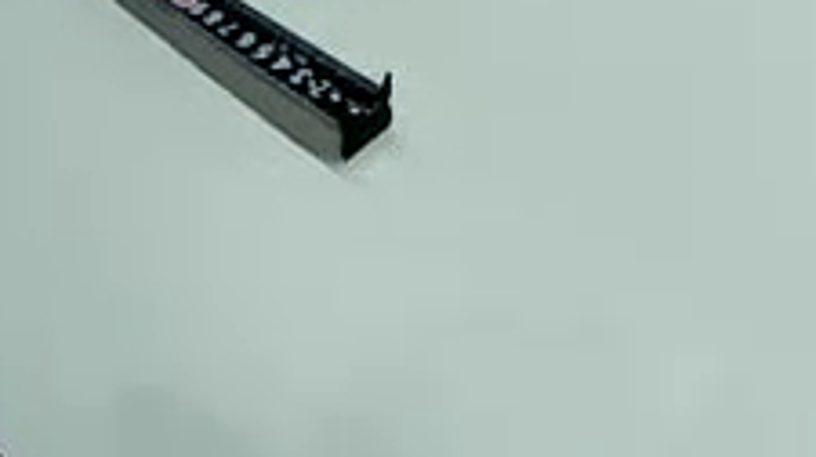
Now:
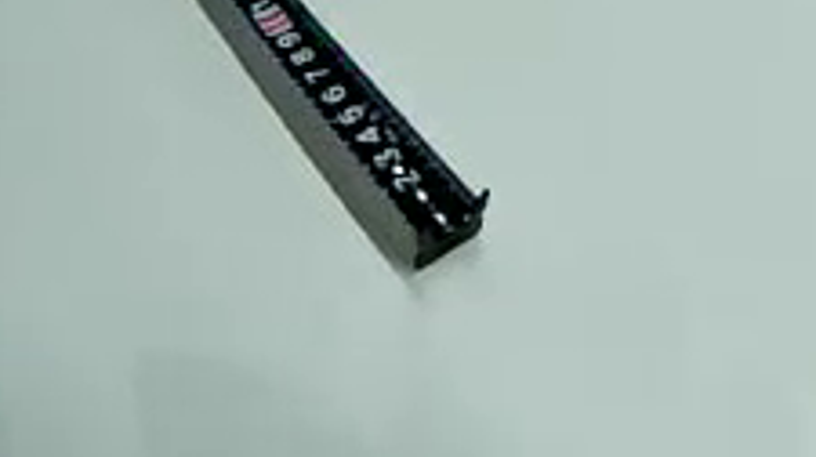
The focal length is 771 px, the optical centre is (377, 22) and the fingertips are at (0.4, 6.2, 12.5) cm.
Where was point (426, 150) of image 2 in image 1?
[332, 63]
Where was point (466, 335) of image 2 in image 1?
[398, 204]
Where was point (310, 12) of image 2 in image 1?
out of view
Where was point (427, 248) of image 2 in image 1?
[351, 140]
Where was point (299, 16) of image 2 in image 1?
out of view
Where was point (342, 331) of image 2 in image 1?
[282, 228]
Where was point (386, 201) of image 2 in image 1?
[309, 111]
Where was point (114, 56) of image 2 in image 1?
[48, 54]
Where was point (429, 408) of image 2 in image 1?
[380, 266]
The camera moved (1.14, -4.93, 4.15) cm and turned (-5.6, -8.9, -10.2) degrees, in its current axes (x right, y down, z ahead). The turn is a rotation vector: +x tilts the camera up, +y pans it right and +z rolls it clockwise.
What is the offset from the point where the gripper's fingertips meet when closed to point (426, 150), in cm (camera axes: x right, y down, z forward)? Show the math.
Match in image 1: (332, 63)
Lens distortion: small
Corrected for the turn = (332, 63) rotated by (5.6, 8.9, 10.2) degrees = (452, -10)
Parallax in y = -10 - 150 = -160 px
Pixels from centre = -10 - 22 = -32 px
Depth = (focal length * move down - pixels from centre * move ahead) / parallax = (771 * (-4.93) - (-32) * 4.15) / (-160) = (-3801.03 - (-132.8)) / (-160) = -3668.23 / (-160) = 22.9 cm
Right of the camera = (x - centre x) * depth / focal length = (426 - 377) * 22.9 / 771 = 1.5 cm
Down from the camera = (y - centre y) * depth / focal length = (150 - 22) * 22.9 / 771 = 3.8 cm
Offset = (right, down, depth) - fingertips = (1.5, 3.8, 22.9) - (0.4, 6.2, 12.5) = (1.1, -2.4, 10.4) cm
Between the fingers? no
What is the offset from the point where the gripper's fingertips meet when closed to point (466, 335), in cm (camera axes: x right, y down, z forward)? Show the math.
Match in image 1: (398, 204)
Lens distortion: too large to triangulate
Estimated depth: about 20.3 cm
Right of the camera: about 2.5 cm
Down from the camera: about 8.8 cm
Offset = (right, down, depth) - fingertips = (2.5, 8.8, 20.3) - (0.4, 6.2, 12.5) = (2.1, 2.6, 7.8) cm
Between the fingers? no
